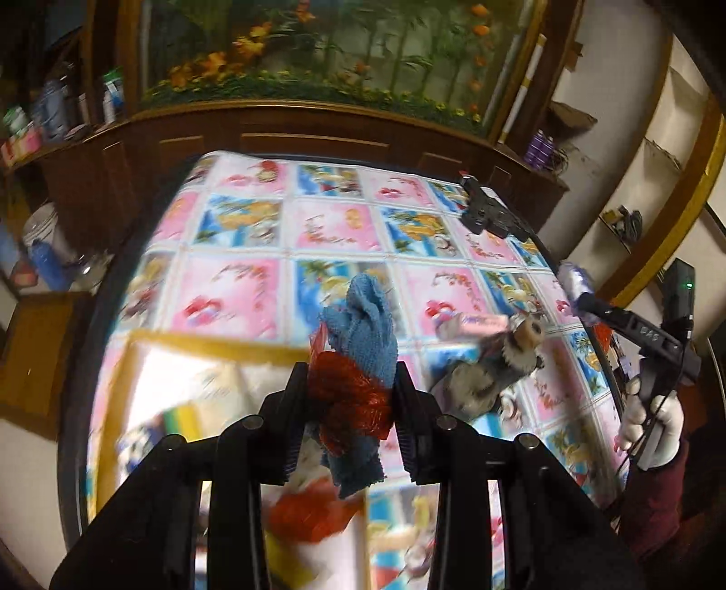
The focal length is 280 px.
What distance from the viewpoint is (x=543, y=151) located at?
109.6 centimetres

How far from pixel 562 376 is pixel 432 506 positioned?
29.7 centimetres

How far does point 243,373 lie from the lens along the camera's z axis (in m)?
0.251

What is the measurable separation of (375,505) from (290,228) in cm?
37.9

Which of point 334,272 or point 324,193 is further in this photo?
point 324,193

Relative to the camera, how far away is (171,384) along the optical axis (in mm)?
229

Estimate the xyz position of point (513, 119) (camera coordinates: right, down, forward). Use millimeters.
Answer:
(969, -1054, 1187)

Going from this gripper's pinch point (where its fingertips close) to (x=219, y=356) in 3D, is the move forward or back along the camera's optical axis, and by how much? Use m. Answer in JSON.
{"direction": "forward", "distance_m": 0.115}

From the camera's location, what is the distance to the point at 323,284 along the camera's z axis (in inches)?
14.03

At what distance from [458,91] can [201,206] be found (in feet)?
4.453

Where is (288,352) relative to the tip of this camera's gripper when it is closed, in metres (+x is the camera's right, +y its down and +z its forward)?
(-0.056, 0.015, 0.126)

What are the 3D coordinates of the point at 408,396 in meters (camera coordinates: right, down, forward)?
(0.020, 0.033, 0.090)

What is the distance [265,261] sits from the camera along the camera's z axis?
36.0 centimetres

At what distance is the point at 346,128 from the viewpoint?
1.085m

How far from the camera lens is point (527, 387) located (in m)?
0.316

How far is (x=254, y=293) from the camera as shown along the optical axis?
32.6 cm

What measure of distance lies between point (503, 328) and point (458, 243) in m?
0.227

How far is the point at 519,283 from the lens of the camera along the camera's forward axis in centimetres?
45.0

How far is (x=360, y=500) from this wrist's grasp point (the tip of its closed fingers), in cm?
13.7

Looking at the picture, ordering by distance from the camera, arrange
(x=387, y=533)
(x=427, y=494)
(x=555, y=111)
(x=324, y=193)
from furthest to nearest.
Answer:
1. (x=555, y=111)
2. (x=324, y=193)
3. (x=427, y=494)
4. (x=387, y=533)

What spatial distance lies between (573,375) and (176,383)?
1.820ft

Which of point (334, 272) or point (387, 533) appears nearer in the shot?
point (387, 533)

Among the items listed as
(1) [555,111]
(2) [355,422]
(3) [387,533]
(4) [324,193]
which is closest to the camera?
(2) [355,422]

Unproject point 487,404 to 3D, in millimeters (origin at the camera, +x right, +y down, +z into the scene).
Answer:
(132, 101, 233)

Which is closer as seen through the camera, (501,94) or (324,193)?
(324,193)

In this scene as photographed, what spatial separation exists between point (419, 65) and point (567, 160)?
108.8 cm

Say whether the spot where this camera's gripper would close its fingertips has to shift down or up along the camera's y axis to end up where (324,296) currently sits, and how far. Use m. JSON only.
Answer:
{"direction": "up", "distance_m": 0.038}
